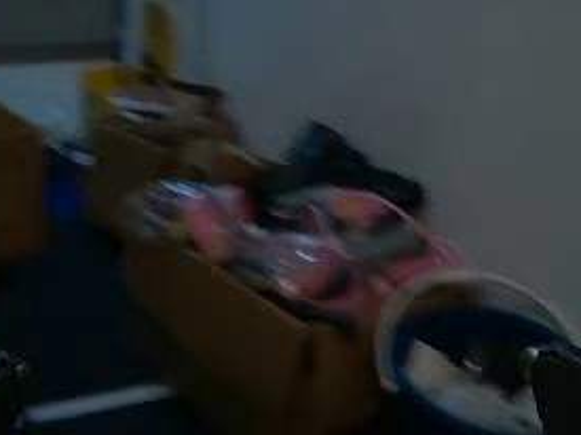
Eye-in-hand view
how far is the point at (269, 233) from the point at (345, 300) in real life -> Around 0.2 meters.
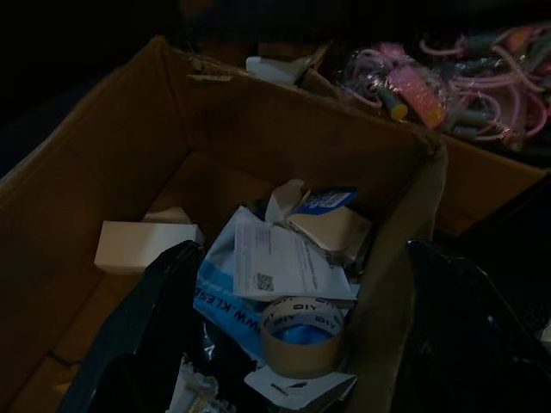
how far is the point at (165, 132) from the point at (450, 280) in real life -> Around 0.3 meters.
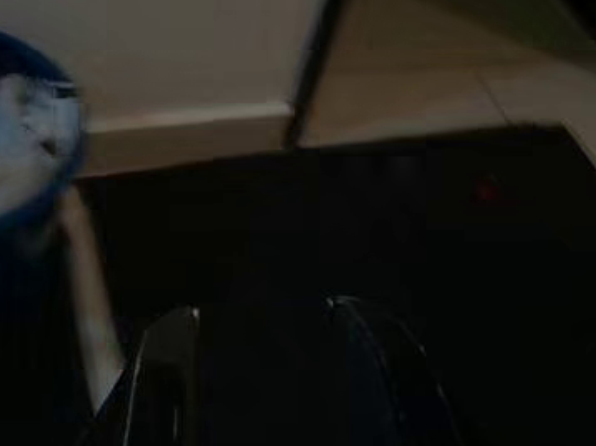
how far is the point at (49, 80) from the point at (165, 430) in real life -> Around 0.7 meters.
